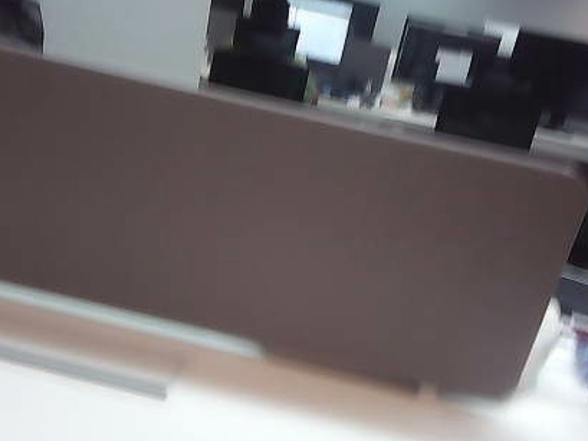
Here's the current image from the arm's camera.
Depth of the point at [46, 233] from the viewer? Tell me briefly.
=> Somewhere near 850 millimetres.
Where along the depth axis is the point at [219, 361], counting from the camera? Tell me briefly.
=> Estimated at 850 millimetres.
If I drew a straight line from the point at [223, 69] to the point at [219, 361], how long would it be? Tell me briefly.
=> ~2449 millimetres
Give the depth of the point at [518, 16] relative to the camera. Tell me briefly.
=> Maybe 5446 millimetres.
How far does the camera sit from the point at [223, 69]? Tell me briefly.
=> Somewhere near 3116 millimetres.
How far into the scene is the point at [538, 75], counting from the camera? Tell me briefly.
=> Roughly 4242 millimetres from the viewpoint.
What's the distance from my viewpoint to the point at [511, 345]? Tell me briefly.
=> 831 millimetres from the camera.
